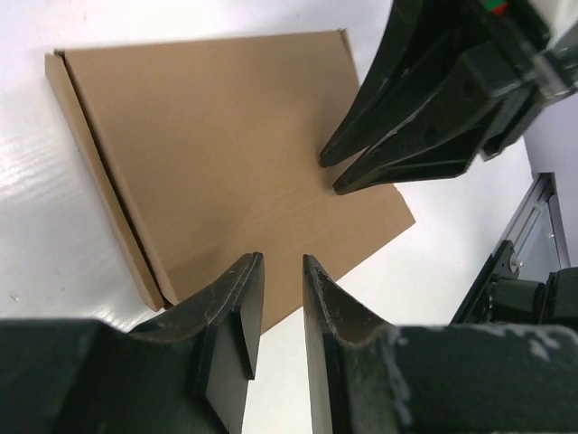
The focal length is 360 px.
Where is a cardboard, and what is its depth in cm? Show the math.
Location: (201, 136)
Edge pixels: (191, 42), (291, 312)
Span in the image = sqrt((291 - 191)^2 + (312 - 42)^2) = 288 px
Physical span: about 16.5 cm
Distance = focal length * physical span / span in the image = 360 * 16.5 / 288 = 20.6 cm
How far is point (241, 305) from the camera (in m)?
0.092
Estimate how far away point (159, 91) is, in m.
0.181
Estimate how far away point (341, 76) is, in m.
0.266
